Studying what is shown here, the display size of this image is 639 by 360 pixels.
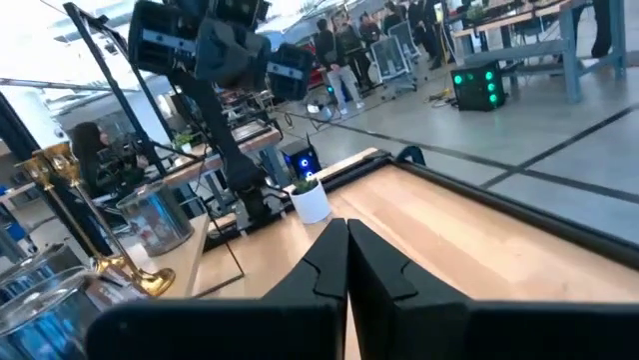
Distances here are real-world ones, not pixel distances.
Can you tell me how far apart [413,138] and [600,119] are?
1.57 metres

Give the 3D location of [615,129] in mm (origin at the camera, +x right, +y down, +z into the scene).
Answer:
(2071, -332, 2236)

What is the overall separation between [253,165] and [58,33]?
15.499 ft

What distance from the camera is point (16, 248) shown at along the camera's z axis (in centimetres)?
403.1

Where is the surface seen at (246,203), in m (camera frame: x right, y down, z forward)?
(-0.178, 0.064, 0.803)

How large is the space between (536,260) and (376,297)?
1.409ft

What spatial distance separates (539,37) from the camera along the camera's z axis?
322.9 cm

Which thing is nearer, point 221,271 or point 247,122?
point 221,271

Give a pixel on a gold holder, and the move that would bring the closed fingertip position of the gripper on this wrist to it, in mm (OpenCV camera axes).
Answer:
(155, 282), offset (-203, 105, 271)

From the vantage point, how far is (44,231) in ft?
15.06

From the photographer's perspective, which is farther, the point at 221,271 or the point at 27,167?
the point at 221,271

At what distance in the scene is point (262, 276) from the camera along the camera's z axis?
604 mm

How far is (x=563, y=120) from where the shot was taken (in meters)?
2.64

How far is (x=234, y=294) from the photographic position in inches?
22.95

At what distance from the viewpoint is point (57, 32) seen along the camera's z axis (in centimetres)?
394.3

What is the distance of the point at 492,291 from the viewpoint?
38.5 cm

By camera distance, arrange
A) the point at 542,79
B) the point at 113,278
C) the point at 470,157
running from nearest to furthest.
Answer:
the point at 113,278
the point at 470,157
the point at 542,79

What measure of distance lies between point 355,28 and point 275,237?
17.265 ft
